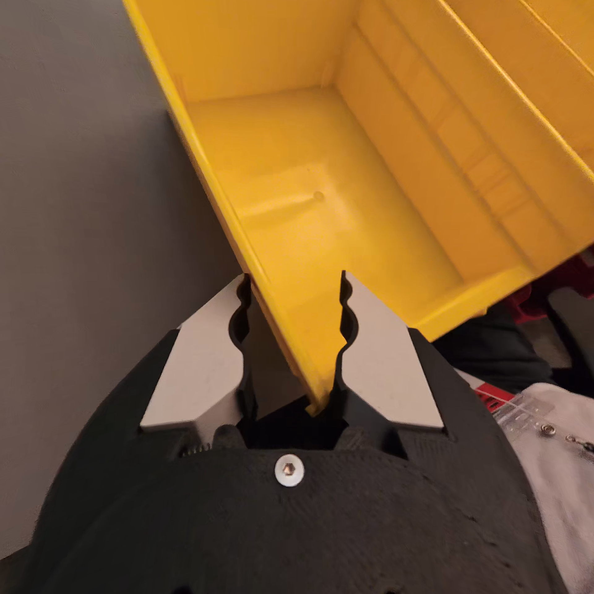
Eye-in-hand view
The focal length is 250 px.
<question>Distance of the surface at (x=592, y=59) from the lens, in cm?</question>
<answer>20.0cm</answer>
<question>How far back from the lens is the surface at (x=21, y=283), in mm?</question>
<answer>164mm</answer>
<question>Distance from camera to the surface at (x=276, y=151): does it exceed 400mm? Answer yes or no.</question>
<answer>no</answer>
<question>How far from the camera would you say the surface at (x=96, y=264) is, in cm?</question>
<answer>17.7cm</answer>
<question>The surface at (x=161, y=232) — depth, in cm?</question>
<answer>19.4cm</answer>
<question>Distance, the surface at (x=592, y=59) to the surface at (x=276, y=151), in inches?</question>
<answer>10.4in</answer>
